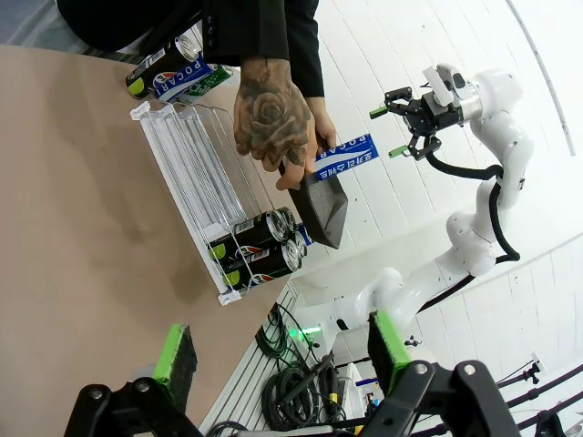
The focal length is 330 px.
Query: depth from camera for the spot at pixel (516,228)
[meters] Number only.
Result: 1.939
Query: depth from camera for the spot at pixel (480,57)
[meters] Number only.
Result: 1.634
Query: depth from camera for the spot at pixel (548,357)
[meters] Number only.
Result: 2.230
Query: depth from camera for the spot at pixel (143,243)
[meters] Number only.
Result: 0.441
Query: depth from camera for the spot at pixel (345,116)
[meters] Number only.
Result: 1.952
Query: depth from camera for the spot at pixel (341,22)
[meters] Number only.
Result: 1.749
